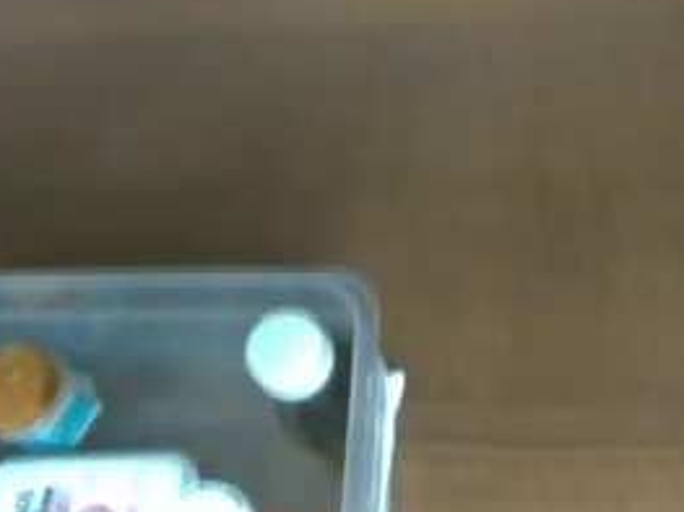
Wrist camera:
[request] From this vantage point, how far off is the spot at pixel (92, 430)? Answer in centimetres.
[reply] 45.5 centimetres.
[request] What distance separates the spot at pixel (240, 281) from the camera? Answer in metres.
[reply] 0.363 metres.
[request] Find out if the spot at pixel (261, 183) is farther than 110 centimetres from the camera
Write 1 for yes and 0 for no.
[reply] 0
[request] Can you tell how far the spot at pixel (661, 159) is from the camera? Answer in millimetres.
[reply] 433 millimetres.
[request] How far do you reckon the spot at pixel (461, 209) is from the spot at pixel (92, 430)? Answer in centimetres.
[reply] 21.9 centimetres.
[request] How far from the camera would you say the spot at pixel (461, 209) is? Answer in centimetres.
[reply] 45.2 centimetres.
